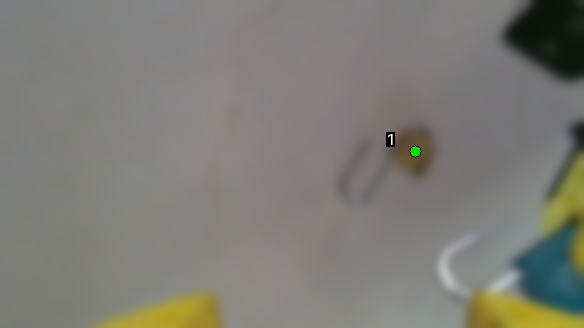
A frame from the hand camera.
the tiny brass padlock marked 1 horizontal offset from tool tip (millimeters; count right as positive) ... 54
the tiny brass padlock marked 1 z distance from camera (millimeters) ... 299
